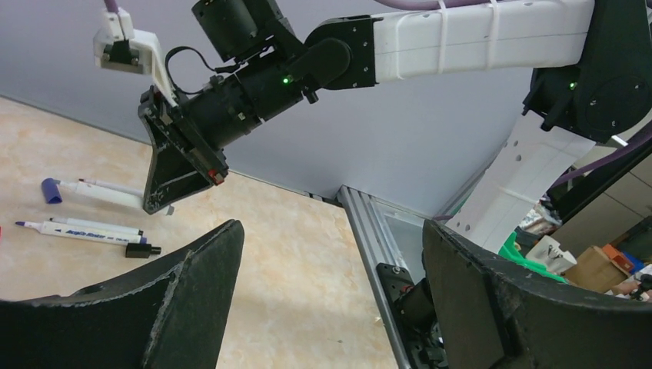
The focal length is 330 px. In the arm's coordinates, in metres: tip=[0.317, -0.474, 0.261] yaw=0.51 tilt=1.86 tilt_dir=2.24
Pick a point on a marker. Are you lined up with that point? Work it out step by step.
Marker: at (51, 228)
Spot straight below the gripper: below the picture
Offset right in the picture ≈ -0.200 m
Offset up in the picture ≈ 0.137 m
Picture right, in the arm's axes = (cos(yaw), sin(yaw)) = (cos(0.51), sin(0.51)) = (0.873, 0.488)
Picture up, in the arm's axes = (-sin(yaw), cos(yaw)) = (-0.488, 0.873)
Move = offset right × picture right + offset up × picture up = -0.200 × (0.873, 0.488) + 0.137 × (-0.488, 0.873) = (-0.241, 0.022) m
Goal = tip + move = (0.317, -0.474) + (-0.241, 0.022) = (0.076, -0.452) m
Distance to move = √((-0.241)² + 0.022²) = 0.242 m
Lined up (within 0.02 m)? 0.242 ≥ 0.02, so no
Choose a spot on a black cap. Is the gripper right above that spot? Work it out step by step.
Black cap: at (139, 250)
Spot straight below the gripper: below the picture
Offset right in the picture ≈ -0.118 m
Offset up in the picture ≈ 0.149 m
Picture right, in the arm's axes = (cos(yaw), sin(yaw)) = (cos(0.51), sin(0.51)) = (0.873, 0.488)
Picture up, in the arm's axes = (-sin(yaw), cos(yaw)) = (-0.488, 0.873)
Move = offset right × picture right + offset up × picture up = -0.118 × (0.873, 0.488) + 0.149 × (-0.488, 0.873) = (-0.176, 0.072) m
Goal = tip + move = (0.317, -0.474) + (-0.176, 0.072) = (0.141, -0.402) m
Distance to move = √((-0.176)² + 0.072²) = 0.190 m
Lined up (within 0.02 m)? 0.190 ≥ 0.02, so no
